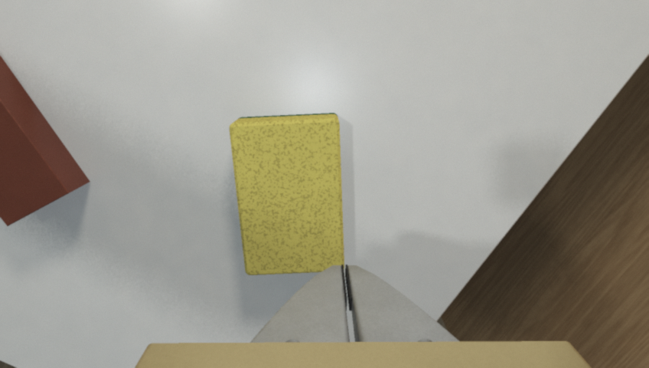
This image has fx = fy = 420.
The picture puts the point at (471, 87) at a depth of 11.0 inches.
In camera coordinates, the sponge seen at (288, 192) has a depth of 10.6 inches.
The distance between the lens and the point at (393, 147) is 11.5 inches.
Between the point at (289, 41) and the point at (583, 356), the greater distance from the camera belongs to the point at (583, 356).
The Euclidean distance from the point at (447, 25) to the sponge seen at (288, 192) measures 5.8 inches.
